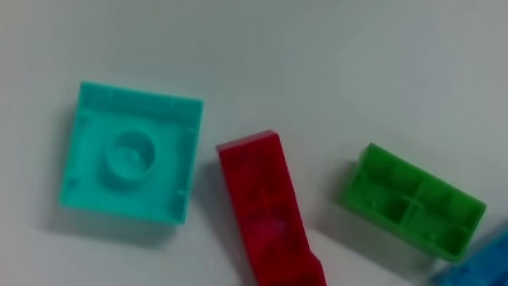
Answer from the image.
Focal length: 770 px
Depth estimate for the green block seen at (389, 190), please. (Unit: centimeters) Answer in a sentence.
The green block seen at (389, 190) sits 19.2 cm from the camera.
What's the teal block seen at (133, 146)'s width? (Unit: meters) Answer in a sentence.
The real-world width of the teal block seen at (133, 146) is close to 0.031 m.
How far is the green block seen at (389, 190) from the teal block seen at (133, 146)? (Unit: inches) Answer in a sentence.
Measured in 3D, the distance from the green block seen at (389, 190) to the teal block seen at (133, 146) is 2.6 in.
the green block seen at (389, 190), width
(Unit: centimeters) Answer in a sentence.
Edge to edge, the green block seen at (389, 190) spans 1.7 cm.
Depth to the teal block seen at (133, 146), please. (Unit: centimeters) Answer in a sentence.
From where the picture was taken, the teal block seen at (133, 146) is about 19.5 cm away.
